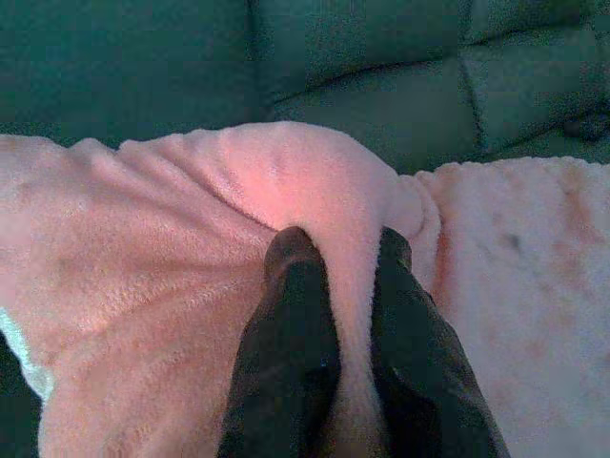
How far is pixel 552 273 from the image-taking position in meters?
0.121

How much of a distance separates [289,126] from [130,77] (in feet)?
1.555

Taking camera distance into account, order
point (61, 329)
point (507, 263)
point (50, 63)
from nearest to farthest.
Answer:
1. point (61, 329)
2. point (507, 263)
3. point (50, 63)

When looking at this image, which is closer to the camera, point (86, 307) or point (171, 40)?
point (86, 307)

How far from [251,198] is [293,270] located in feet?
0.142

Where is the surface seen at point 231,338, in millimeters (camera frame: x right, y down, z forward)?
(-18, 25, 88)

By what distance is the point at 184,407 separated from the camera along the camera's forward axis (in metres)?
0.076

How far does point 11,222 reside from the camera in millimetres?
105

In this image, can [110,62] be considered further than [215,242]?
Yes

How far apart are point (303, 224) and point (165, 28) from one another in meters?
0.521

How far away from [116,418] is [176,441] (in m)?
0.015

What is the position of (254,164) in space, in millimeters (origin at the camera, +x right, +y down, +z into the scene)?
(-16, -19, 110)

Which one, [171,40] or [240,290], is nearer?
[240,290]

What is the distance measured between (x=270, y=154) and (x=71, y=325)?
6.6cm

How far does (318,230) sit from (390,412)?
0.120ft

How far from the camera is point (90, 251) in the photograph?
10.0cm

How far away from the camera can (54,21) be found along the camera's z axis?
0.433 metres

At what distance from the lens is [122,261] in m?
0.099

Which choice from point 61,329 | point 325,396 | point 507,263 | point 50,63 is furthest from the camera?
point 50,63

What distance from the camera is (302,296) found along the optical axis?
0.064m

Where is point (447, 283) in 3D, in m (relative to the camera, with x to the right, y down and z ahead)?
(0.039, 0.015, 0.109)

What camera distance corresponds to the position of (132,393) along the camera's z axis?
0.259 feet

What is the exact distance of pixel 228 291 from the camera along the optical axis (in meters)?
0.097
